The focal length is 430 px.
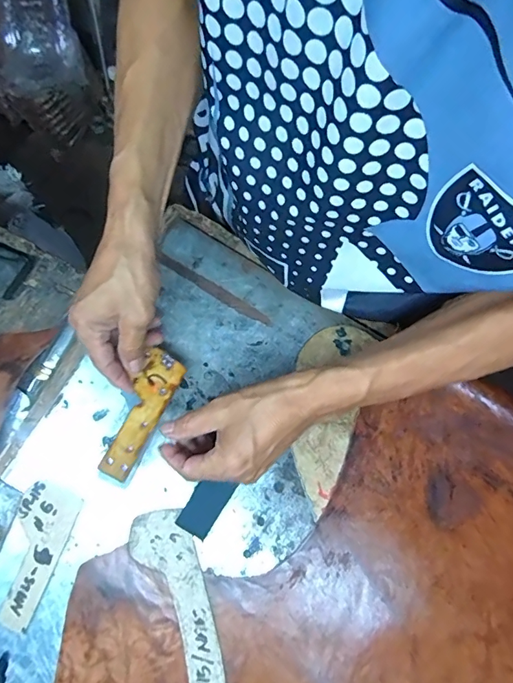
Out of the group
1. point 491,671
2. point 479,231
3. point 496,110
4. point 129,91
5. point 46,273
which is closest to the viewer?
point 496,110

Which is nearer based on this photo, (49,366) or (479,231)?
(479,231)

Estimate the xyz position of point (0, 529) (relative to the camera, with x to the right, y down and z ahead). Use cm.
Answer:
(-23.7, 17.5, 39.2)

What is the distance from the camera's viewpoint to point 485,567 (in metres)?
0.41

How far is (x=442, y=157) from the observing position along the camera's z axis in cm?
23.2

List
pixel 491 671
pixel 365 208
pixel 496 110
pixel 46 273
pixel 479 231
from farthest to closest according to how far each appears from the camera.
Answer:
pixel 46 273 → pixel 491 671 → pixel 365 208 → pixel 479 231 → pixel 496 110

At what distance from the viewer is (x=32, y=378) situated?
43.8cm

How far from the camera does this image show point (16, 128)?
1.44 metres

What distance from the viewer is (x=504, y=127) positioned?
0.20m

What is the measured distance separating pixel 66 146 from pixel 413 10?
1.65 metres

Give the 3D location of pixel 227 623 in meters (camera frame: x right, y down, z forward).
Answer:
(-0.026, 0.257, 0.385)

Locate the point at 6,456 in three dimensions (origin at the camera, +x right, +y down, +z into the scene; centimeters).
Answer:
(-24.3, 11.2, 41.2)

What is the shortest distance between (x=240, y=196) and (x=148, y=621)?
381mm

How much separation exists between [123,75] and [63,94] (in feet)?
4.26

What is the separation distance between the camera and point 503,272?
0.843 feet

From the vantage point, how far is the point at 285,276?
0.40 metres

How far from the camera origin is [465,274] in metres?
0.28

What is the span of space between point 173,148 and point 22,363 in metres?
0.27

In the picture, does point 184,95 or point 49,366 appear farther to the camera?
point 49,366

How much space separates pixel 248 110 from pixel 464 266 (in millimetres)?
179

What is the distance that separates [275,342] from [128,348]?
5.97 inches

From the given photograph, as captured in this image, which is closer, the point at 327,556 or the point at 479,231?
the point at 479,231

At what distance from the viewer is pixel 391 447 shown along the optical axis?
428 mm
